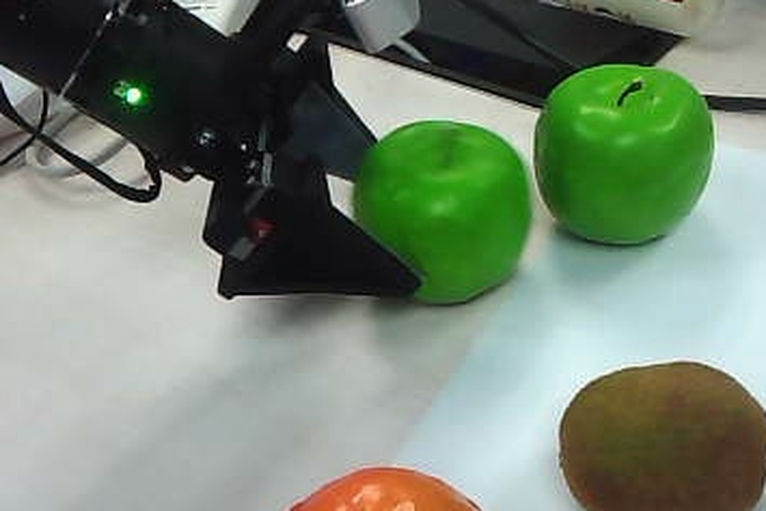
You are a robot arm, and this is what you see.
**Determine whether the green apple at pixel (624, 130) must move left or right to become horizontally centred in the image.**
left

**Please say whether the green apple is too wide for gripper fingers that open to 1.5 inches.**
Yes

